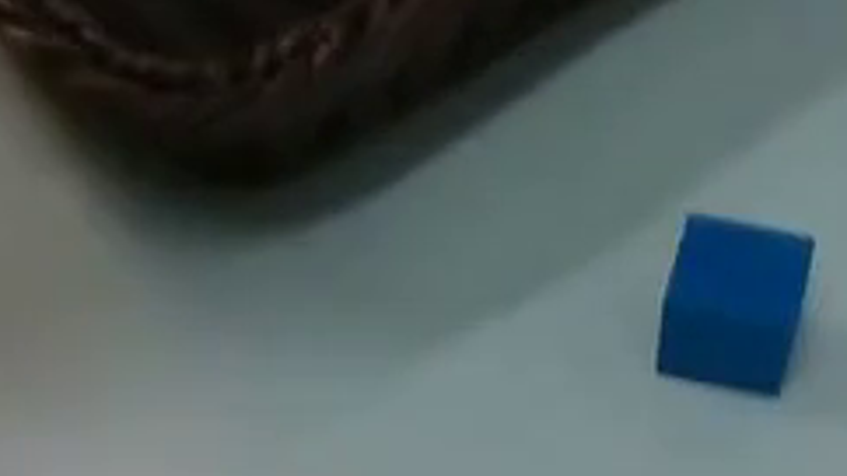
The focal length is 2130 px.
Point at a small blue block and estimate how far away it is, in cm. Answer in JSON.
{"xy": [736, 299], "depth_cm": 46.1}
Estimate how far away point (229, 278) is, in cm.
50.3
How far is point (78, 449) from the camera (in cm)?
47.0
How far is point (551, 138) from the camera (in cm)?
53.5
